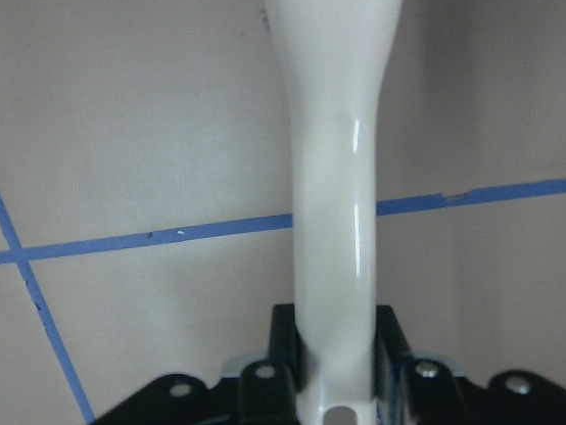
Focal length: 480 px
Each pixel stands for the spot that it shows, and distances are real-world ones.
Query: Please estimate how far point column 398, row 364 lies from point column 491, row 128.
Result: 202 mm
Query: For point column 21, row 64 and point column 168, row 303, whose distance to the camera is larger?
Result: point column 168, row 303
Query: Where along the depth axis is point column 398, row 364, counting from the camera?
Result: 118 mm
